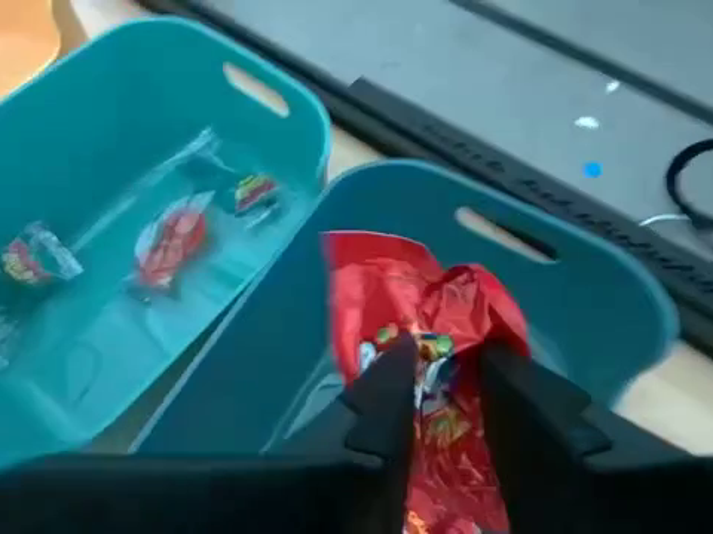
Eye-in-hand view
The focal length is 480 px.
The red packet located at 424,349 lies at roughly 10.0 cm from the camera.
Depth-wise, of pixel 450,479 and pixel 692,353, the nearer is pixel 450,479.
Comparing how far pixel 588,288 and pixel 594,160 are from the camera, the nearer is pixel 588,288.
